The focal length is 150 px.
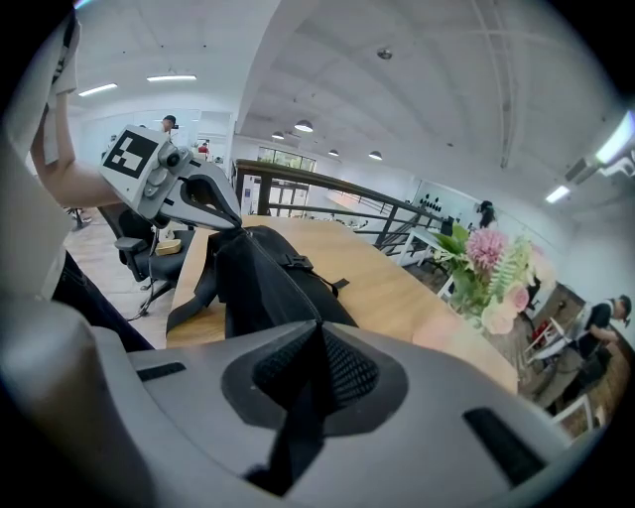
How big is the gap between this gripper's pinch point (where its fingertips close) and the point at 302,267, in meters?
0.136

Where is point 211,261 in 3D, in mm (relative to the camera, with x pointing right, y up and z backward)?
(-208, -23, -252)

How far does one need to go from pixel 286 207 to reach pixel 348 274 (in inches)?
26.17

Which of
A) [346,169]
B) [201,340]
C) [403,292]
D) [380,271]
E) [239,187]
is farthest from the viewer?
[346,169]

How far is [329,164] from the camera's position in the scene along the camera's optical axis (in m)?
5.969

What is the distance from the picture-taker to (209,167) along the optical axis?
0.161 meters

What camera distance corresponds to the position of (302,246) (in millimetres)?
573

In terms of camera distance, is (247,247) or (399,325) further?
(399,325)

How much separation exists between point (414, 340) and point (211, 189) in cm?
49.0

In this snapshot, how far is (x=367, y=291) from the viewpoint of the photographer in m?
0.429

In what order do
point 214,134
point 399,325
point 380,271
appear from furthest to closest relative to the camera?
point 214,134 > point 380,271 > point 399,325

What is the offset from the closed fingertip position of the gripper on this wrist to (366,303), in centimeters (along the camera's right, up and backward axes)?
(13.5, -9.2, -27.6)

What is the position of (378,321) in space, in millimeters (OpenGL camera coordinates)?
(146, -178, -333)

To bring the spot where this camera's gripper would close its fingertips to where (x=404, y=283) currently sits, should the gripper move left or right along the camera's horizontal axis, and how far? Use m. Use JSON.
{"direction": "right", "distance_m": 0.327}

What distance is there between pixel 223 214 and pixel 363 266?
1.621 feet

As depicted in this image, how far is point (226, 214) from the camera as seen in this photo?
17.1 centimetres

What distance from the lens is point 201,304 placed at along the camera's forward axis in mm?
235

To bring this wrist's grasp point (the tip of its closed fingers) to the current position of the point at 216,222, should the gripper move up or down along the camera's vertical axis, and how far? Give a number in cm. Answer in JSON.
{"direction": "up", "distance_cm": 8.7}

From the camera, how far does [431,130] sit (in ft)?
10.130

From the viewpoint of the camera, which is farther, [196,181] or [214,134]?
[214,134]

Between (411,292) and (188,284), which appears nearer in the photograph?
(188,284)

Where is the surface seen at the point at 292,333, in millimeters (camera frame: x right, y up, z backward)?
(-18, -54, -88)

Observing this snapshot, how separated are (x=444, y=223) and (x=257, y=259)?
3.520 m

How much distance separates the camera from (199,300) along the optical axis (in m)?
0.236

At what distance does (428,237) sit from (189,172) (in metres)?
2.188

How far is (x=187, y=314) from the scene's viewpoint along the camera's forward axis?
21.2 centimetres

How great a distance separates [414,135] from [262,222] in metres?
5.675
